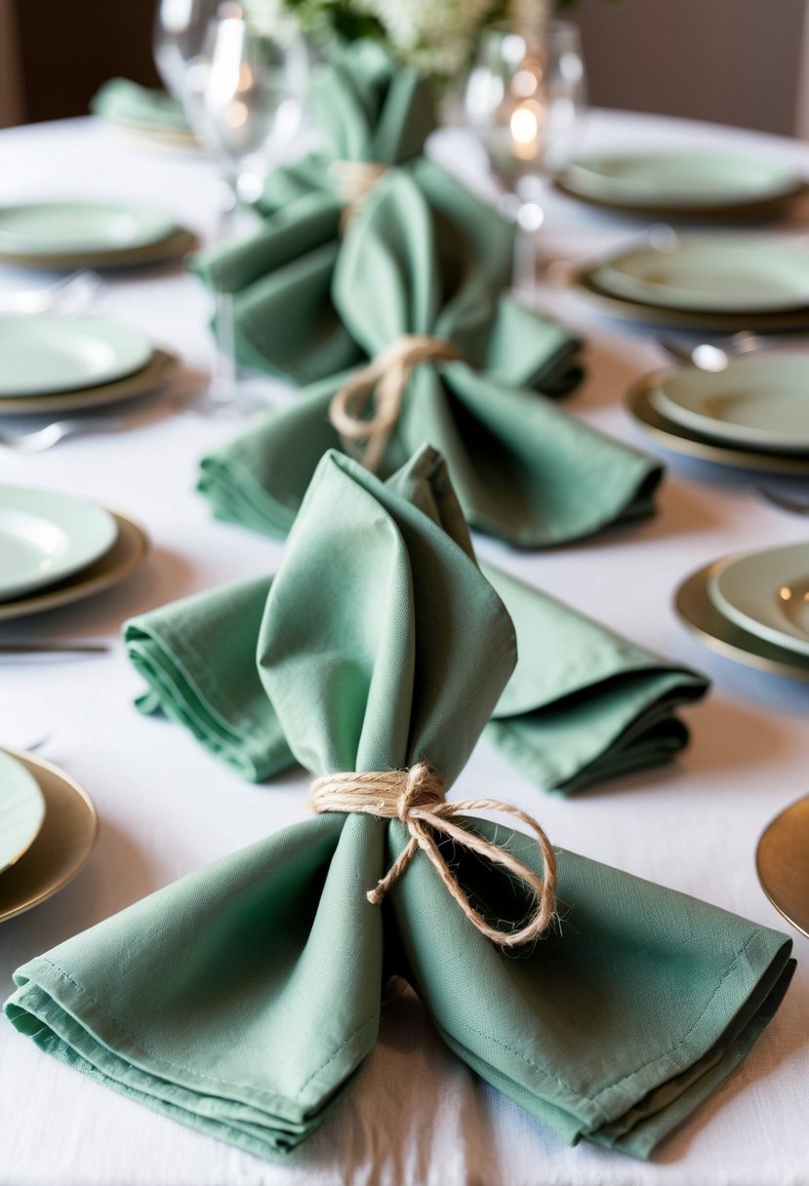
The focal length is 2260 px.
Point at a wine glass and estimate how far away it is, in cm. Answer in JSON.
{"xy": [526, 120], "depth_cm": 170.2}
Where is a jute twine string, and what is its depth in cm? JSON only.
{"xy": [436, 821], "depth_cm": 98.9}
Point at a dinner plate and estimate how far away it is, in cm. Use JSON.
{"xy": [680, 181], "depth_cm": 213.3}
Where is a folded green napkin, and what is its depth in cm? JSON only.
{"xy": [445, 399], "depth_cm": 142.0}
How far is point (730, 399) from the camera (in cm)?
152.6
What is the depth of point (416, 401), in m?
1.414
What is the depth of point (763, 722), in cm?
119.1
